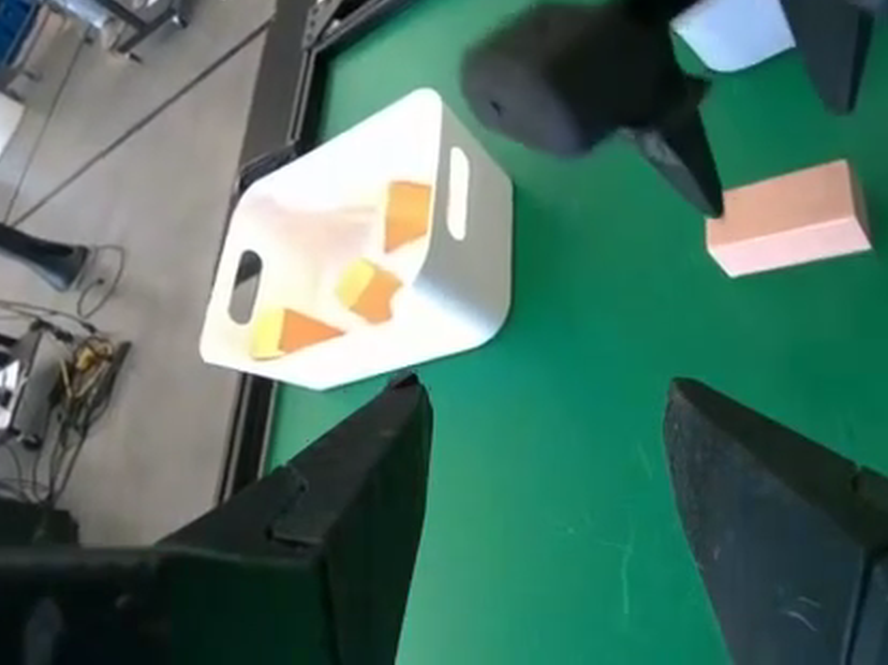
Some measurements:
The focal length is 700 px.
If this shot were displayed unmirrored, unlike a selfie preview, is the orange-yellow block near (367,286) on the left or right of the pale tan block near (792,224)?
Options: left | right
left

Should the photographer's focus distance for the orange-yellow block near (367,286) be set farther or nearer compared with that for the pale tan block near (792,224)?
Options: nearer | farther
farther

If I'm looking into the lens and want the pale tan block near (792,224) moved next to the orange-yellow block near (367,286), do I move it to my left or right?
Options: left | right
right

